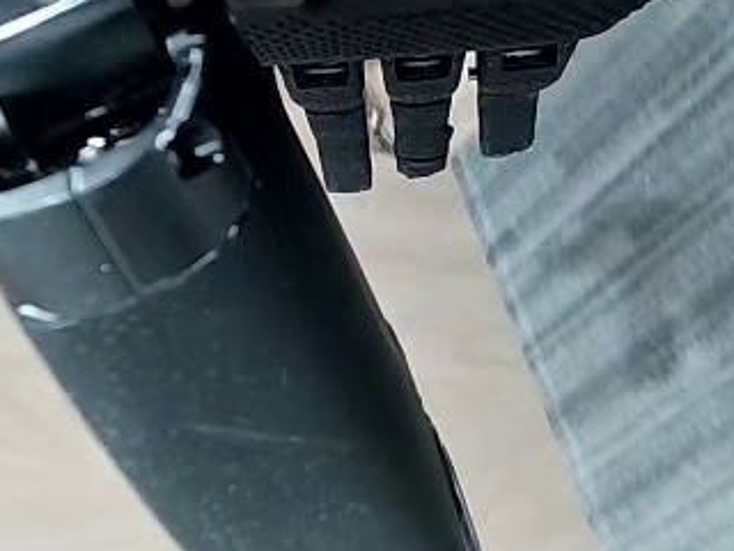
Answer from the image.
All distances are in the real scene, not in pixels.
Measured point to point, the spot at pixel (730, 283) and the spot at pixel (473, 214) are 24.0 centimetres apart.
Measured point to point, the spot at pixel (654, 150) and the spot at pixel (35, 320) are 68.7 centimetres apart.
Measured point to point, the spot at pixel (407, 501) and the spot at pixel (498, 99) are 8.9 centimetres apart.
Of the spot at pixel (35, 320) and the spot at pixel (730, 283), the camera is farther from the spot at pixel (730, 283).
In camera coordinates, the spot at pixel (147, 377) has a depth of 6.3 centimetres.
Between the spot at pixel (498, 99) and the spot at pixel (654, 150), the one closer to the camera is the spot at pixel (498, 99).
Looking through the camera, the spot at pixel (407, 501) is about 8.0 centimetres away.
